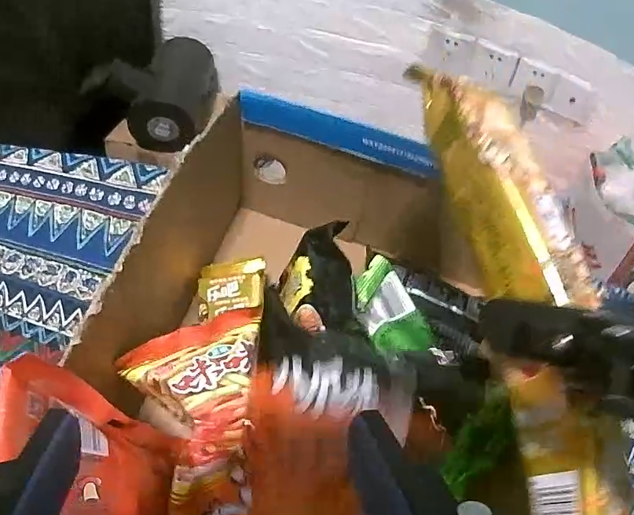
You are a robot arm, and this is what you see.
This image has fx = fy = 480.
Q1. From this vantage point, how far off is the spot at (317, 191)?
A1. Close to 33.7 cm.

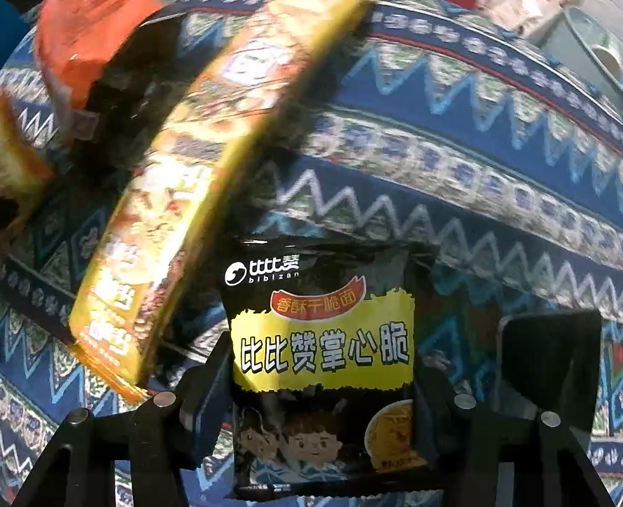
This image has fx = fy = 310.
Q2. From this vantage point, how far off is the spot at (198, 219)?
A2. Close to 10.0 cm.

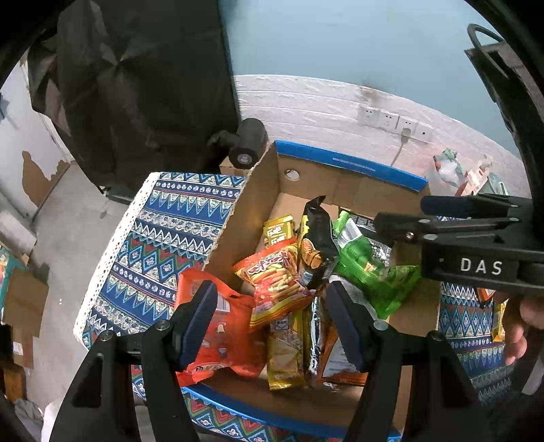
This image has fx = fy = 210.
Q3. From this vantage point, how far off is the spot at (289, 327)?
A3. Close to 20.9 cm.

